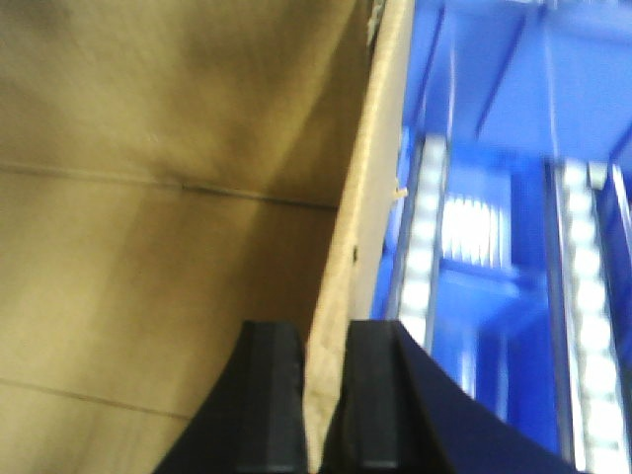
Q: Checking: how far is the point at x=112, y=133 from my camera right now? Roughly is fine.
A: It's about 0.32 metres away.
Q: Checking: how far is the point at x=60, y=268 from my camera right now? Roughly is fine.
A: It's about 0.33 metres away.
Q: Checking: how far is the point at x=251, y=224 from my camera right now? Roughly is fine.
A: It's about 0.34 metres away.
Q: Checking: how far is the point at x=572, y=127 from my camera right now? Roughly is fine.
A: It's about 0.49 metres away.
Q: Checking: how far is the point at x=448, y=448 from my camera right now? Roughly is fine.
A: It's about 0.07 metres away.
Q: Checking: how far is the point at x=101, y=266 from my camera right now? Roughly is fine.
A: It's about 0.33 metres away.
